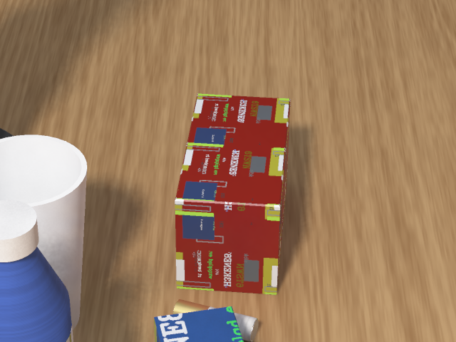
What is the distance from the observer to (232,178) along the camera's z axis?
783mm

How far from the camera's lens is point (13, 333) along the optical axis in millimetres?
596

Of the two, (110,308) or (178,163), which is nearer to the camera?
(110,308)

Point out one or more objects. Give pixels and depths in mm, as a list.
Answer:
- box (233, 194): 769 mm

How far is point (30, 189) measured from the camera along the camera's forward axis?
0.762m

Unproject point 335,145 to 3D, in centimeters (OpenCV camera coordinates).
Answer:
(7.8, -1.8, 93.7)

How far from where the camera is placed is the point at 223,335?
71.5 cm

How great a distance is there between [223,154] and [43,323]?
0.233m

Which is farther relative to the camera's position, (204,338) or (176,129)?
(176,129)

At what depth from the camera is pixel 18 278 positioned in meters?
0.591

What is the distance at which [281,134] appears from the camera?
823 millimetres

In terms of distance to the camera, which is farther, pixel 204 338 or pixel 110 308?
pixel 110 308

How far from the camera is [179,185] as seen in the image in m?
0.776

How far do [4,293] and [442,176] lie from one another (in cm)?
40.8

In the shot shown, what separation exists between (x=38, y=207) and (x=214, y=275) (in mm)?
146

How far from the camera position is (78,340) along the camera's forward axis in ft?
2.514

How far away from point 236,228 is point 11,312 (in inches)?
8.25

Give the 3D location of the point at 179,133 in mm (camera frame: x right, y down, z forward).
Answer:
(-36, -28, 948)
